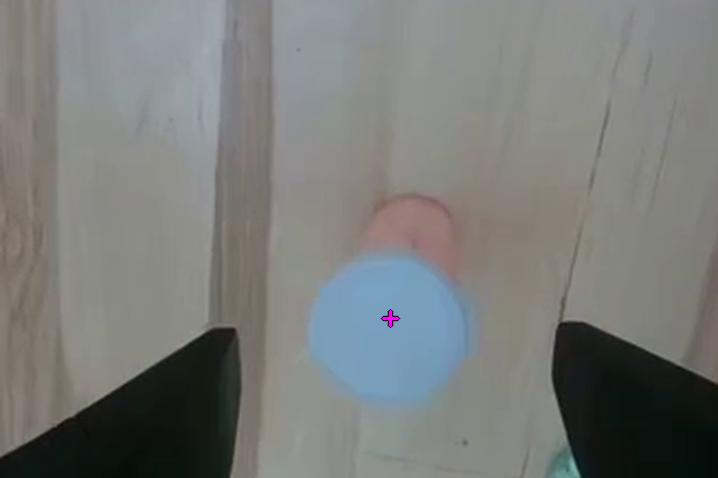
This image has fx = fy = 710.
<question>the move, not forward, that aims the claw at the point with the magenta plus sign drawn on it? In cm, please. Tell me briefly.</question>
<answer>Approximately 0.0 centimeters left and 0.3 centimeters up.</answer>
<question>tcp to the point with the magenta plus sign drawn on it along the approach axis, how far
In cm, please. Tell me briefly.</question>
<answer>Roughly 0.7 centimeters ahead of the tips.</answer>
